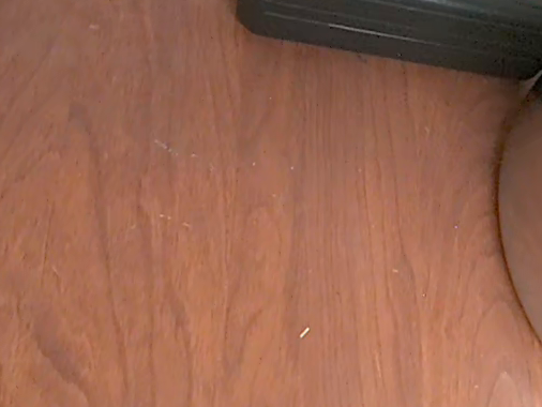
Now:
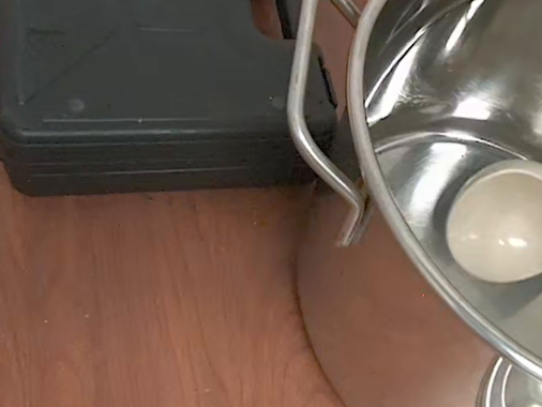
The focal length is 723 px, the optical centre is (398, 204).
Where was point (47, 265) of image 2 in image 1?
[261, 107]
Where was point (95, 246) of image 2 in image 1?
[307, 99]
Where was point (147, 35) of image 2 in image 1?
out of view
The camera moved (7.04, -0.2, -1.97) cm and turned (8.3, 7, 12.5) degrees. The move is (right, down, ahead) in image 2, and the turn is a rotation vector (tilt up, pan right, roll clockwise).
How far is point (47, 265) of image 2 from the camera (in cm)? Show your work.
In image 1: (261, 107)
Lens distortion: small, but non-square pixels can throw off triangulation
Depth ≈ 40.3 cm
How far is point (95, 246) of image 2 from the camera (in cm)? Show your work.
In image 1: (307, 99)
Lens distortion: small, but non-square pixels can throw off triangulation
Depth ≈ 41.6 cm
